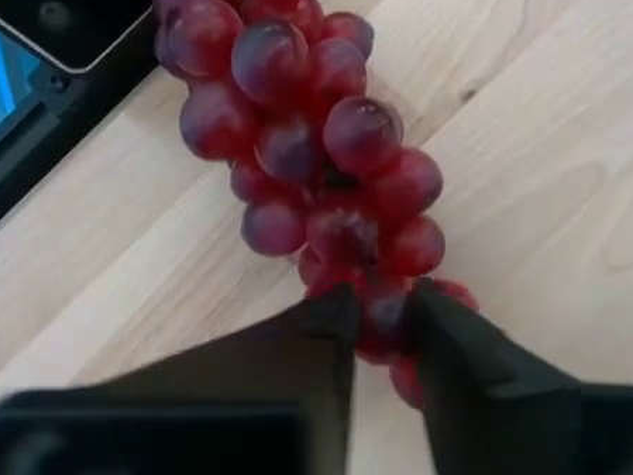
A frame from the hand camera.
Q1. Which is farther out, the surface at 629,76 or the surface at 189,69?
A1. surface at 629,76

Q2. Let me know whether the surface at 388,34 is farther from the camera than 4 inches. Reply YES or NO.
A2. YES.

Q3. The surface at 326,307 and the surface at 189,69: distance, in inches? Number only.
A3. 2.6

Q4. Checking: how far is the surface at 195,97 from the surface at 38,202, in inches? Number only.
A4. 4.2

